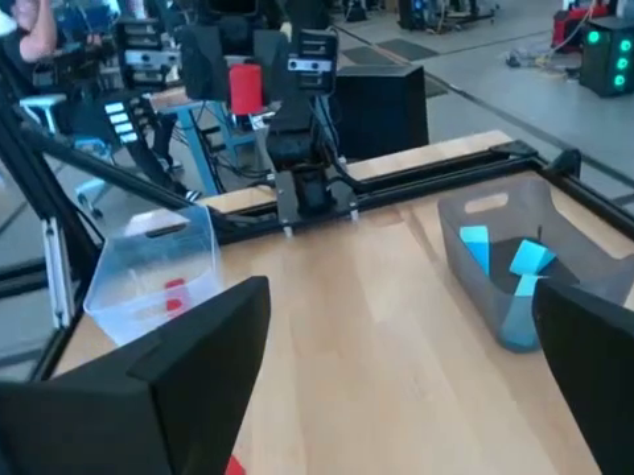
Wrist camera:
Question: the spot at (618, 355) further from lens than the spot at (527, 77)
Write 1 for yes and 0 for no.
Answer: 0

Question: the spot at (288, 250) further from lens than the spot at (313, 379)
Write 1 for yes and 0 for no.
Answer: 1

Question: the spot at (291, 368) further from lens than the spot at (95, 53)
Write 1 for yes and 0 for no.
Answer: 0

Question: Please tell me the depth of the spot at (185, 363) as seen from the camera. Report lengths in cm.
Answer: 7.5 centimetres

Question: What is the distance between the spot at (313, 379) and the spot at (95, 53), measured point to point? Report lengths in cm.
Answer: 182.3 centimetres

